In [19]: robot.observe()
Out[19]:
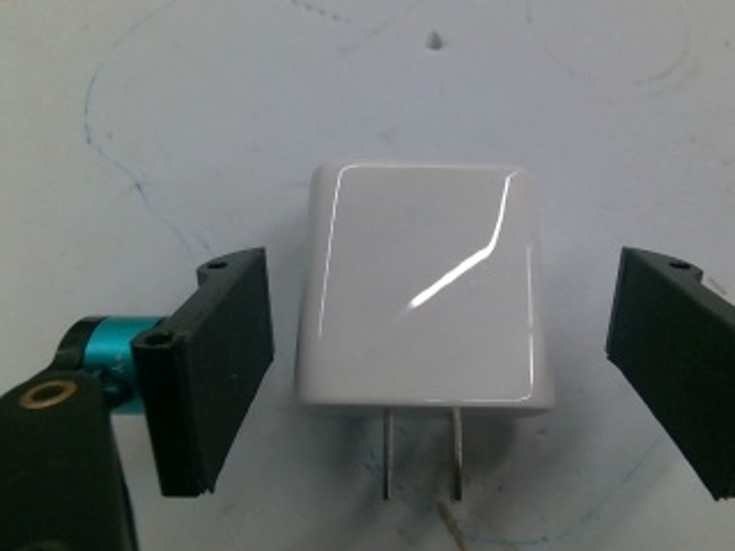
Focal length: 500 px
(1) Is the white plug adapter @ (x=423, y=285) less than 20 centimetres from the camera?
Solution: Yep
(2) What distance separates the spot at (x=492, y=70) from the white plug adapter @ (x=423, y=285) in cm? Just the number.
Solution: 7.9
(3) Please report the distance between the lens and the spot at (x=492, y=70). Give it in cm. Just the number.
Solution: 13.9
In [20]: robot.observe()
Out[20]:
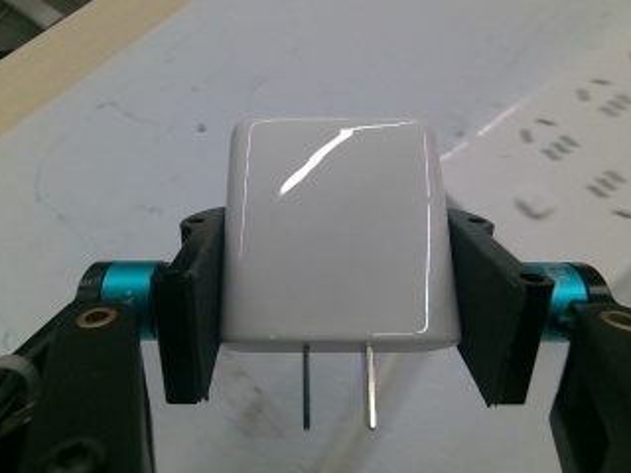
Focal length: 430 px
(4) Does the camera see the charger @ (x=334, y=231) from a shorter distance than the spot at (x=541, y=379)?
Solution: Yep
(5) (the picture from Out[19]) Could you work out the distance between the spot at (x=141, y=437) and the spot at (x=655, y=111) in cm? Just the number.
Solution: 14.8
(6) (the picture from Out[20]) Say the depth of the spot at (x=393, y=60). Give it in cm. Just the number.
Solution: 27.3
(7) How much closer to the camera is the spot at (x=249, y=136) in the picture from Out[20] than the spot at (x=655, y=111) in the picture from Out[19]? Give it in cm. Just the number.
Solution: 2.7
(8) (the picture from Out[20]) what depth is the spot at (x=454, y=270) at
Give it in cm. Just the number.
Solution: 9.6
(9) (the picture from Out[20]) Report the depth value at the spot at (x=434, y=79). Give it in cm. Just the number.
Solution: 26.6
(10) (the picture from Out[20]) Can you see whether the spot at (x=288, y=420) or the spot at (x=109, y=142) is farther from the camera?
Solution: spot at (x=109, y=142)
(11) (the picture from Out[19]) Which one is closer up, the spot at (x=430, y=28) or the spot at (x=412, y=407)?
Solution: spot at (x=412, y=407)
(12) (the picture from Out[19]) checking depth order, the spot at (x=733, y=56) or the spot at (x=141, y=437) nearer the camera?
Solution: spot at (x=141, y=437)
